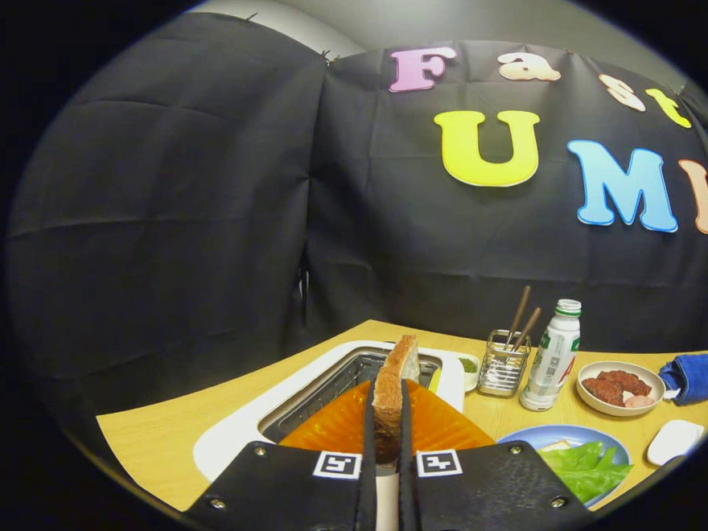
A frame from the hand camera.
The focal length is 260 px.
<question>Checking: how far is the white bottle at [551, 356] from my camera right now (mm)? A rough figure will do. Leave out the unit.</question>
<answer>266</answer>
<question>How far is it from the white bottle at [551, 356] over to point [471, 224] (mm)? A rough figure will do. Leave out the unit.</question>
<answer>460</answer>
<question>What's the depth of point [389, 153] in this frame (mm)? A rough figure will do. Leave out the unit.</question>
<answer>758</answer>
<question>Say whether point [258, 458] sits closer to the lens than point [471, 224] does.</question>
<answer>yes</answer>
